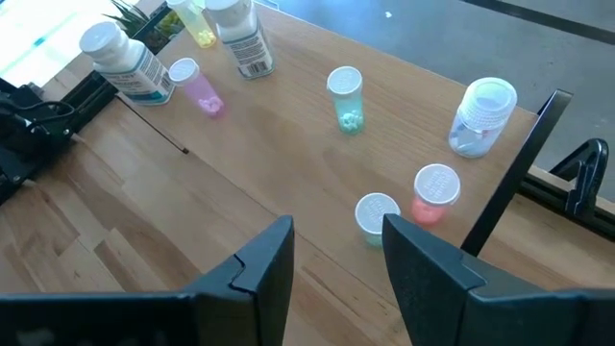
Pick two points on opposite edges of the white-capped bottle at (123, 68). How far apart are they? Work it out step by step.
Actual size: about 5.1 cm
Edge pixels: (111, 83), (144, 45)
Size in the image = sqrt((144 - 111)^2 + (83 - 45)^2) = 50 px
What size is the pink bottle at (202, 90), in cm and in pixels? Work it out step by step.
Actual size: about 6.7 cm
Edge pixels: (175, 63), (222, 111)
Size in the image = sqrt((222 - 175)^2 + (111 - 63)^2) = 67 px
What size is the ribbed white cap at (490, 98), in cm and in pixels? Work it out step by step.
Actual size: about 3.5 cm
Edge pixels: (475, 129), (500, 79)
Size in the image = sqrt((500 - 475)^2 + (129 - 79)^2) = 56 px
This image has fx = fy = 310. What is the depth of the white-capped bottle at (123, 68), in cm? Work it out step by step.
Depth = focal length * actual size / size in the image = 310 * 5.1 / 50 = 31.6 cm
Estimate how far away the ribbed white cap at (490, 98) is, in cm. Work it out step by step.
Depth = focal length * actual size / size in the image = 310 * 3.5 / 56 = 19.4 cm
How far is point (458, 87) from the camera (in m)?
0.281
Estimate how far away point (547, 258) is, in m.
0.348
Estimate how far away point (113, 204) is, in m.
0.485
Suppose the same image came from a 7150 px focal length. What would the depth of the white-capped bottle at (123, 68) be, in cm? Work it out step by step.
Depth = focal length * actual size / size in the image = 7150 * 5.1 / 50 = 729.3 cm
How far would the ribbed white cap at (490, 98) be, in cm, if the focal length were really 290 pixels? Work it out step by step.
Depth = focal length * actual size / size in the image = 290 * 3.5 / 56 = 18.1 cm
